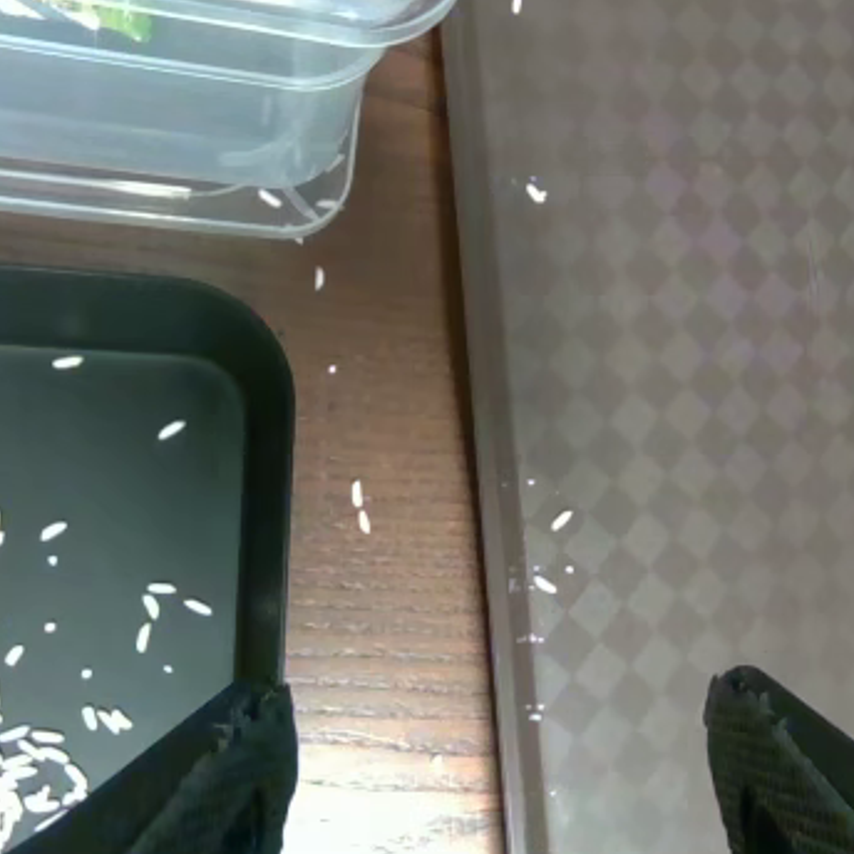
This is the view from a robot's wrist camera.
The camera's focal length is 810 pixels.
Is the target, the black tray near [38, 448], left or right of where the fingers are?
Answer: Left!
Compute the distance along the gripper's forward axis from the finger tips to the black tray. Round it.
Answer: About 10 centimeters.
